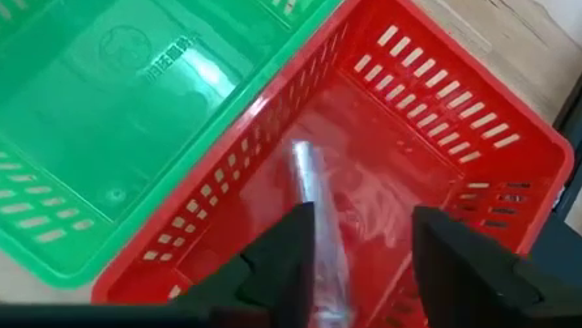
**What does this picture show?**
A dark two-fingered gripper is over a red plastic basket holding a shiny, clear or silvery long object, with a green plastic basket next to it.

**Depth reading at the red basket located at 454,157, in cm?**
20.7

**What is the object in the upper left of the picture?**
It is a green plastic basket with slots in its sides.

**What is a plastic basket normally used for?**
It is normally used for holding, sorting or carrying things.

